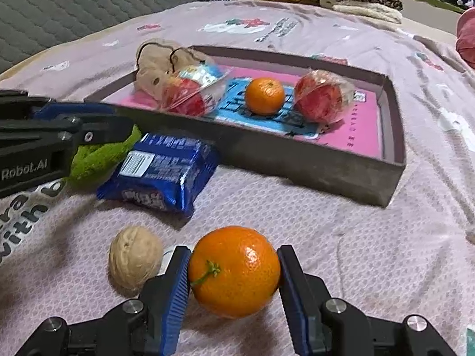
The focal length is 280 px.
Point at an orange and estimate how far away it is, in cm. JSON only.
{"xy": [234, 268], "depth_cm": 9.6}
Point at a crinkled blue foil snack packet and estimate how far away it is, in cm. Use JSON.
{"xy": [164, 173], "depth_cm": 17.0}
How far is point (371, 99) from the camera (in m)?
0.30
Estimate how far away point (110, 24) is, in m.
0.80
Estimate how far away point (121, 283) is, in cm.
13.1
